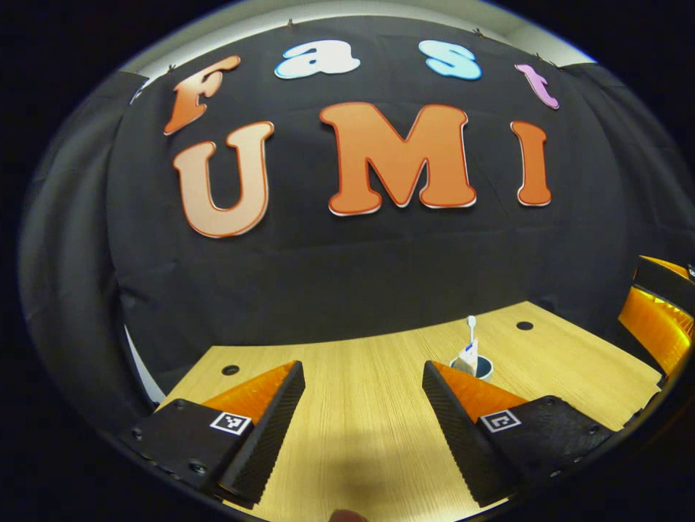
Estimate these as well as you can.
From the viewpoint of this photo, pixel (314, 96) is 40 cm away.
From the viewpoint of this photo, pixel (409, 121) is 42 cm away.
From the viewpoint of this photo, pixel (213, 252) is 51 cm away.
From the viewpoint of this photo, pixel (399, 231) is 51 cm away.
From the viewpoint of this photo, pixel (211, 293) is 54 cm away.
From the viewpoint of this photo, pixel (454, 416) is 7 cm away.
